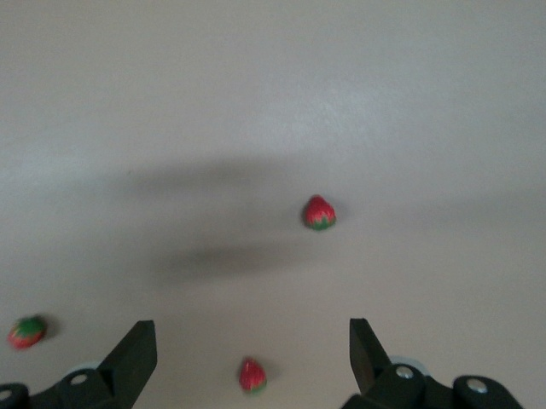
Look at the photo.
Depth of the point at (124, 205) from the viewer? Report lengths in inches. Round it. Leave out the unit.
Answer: 14
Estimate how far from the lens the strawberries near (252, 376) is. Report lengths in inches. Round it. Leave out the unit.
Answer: 15
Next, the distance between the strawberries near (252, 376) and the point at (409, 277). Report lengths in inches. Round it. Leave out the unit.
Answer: 9
